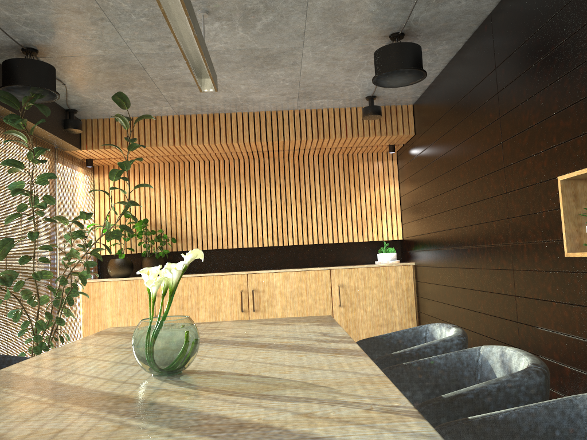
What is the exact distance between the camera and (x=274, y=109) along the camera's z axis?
705 cm

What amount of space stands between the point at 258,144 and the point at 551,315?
15.0ft

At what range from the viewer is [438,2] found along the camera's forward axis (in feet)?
14.0

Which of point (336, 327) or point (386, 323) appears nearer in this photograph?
point (336, 327)

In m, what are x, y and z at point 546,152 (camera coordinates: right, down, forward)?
(1.83, -0.49, 3.69)

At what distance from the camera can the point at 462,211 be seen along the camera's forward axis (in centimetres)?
543

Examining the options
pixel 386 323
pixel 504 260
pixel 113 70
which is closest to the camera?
pixel 504 260

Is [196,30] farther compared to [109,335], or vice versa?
[109,335]

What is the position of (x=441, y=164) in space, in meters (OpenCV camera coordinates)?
(1.76, -0.66, 6.07)

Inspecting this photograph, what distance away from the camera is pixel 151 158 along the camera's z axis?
7.79 meters

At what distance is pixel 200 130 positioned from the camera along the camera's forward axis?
7.05m

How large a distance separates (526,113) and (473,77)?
1.16 metres

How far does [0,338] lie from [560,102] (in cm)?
554

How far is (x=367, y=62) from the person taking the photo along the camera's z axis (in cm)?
553

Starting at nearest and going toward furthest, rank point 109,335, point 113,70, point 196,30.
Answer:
point 196,30
point 109,335
point 113,70

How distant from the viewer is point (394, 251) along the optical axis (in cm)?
797

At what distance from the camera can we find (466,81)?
202 inches

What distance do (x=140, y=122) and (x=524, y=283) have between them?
17.3ft

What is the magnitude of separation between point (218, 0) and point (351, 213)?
15.9ft

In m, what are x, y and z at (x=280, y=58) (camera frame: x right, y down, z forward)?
(-0.13, -1.68, 5.29)

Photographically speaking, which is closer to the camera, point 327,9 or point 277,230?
point 327,9

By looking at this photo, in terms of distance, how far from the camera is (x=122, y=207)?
8075mm

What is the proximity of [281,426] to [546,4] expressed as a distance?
3522 millimetres
